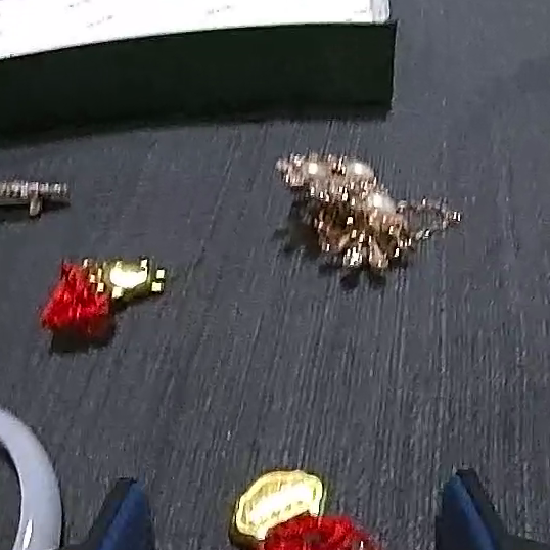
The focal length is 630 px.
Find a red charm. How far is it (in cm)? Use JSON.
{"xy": [81, 307], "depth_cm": 16.1}
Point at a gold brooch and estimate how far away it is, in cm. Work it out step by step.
Pixel: (348, 214)
Endpoints: (283, 178), (416, 248)
Apparent size = sqrt((416 - 283)**2 + (248 - 178)**2) = 150 px
Actual size ~ 4.4 cm
Distance from the camera = focal length * actual size / apparent size = 630 * 4.4 / 150 = 18.5 cm
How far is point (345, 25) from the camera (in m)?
0.201
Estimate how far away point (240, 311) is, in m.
0.166
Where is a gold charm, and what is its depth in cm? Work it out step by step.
Pixel: (279, 496)
Endpoints: (233, 526), (319, 479)
Apparent size = sqrt((319 - 233)**2 + (526 - 479)**2) = 98 px
Actual size ~ 2.0 cm
Distance from the camera = focal length * actual size / apparent size = 630 * 2.0 / 98 = 12.9 cm
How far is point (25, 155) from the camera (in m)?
0.226
